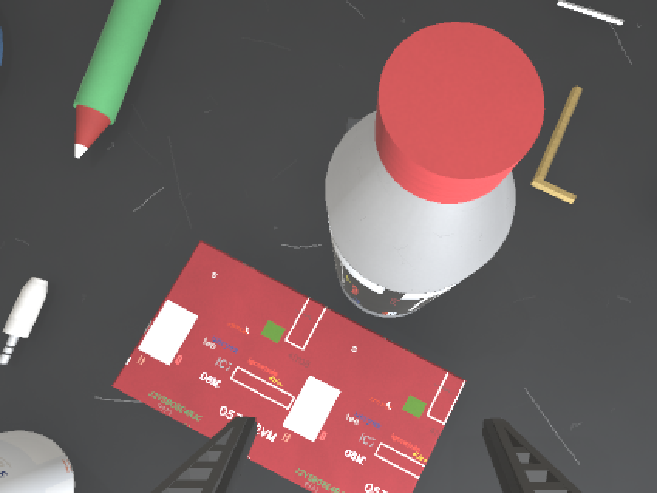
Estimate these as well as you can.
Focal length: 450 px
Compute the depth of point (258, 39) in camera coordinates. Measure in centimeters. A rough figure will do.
26 cm

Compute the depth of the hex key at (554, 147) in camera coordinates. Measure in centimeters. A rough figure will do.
23 cm

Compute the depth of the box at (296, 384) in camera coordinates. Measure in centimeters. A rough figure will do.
19 cm

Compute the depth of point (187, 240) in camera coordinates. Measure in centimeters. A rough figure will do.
24 cm

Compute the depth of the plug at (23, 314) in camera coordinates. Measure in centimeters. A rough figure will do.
22 cm

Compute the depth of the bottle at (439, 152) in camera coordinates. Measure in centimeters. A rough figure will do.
8 cm

